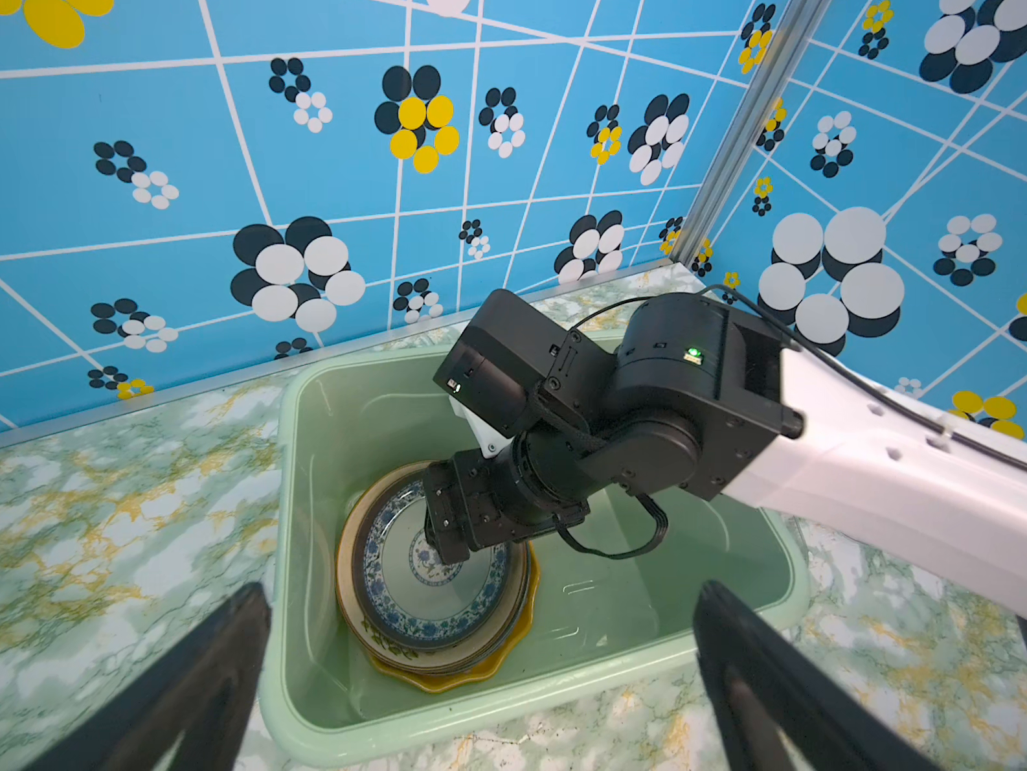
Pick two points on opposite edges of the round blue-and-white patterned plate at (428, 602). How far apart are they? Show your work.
Physical span ≈ 14.5 cm
Opposite edges: (362, 522), (484, 621)
Span in the image = √((484 − 362)² + (621 − 522)²) = 157 px
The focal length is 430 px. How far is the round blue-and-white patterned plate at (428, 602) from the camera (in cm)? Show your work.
Depth = focal length × physical span ÷ span in the image = 430 × 14.5 ÷ 157 = 39.7 cm
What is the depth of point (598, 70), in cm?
58.5
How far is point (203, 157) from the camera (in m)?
0.441
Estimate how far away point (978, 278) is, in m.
0.543
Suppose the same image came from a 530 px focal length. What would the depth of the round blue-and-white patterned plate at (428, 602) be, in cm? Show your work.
Depth = focal length × physical span ÷ span in the image = 530 × 14.5 ÷ 157 = 48.9 cm
